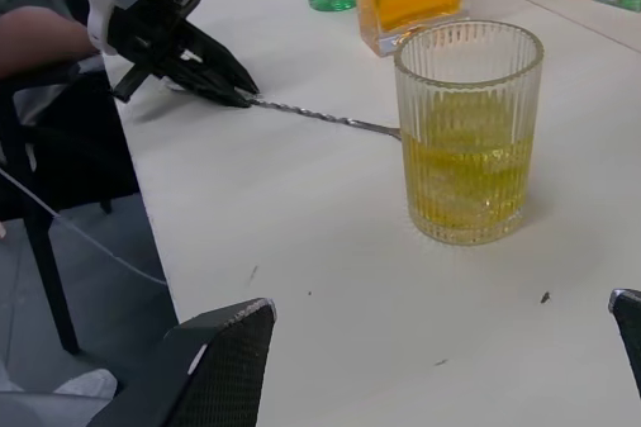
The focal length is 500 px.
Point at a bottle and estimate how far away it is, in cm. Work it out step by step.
Pixel: (400, 4)
Edges: (359, 14), (465, 14)
Size in the image = 465 - 359 = 106 px
Actual size: about 9.8 cm
Distance from the camera = focal length * actual size / size in the image = 500 * 9.8 / 106 = 46.2 cm
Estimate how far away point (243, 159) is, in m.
0.35
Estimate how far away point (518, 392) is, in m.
0.21
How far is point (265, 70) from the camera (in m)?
0.45
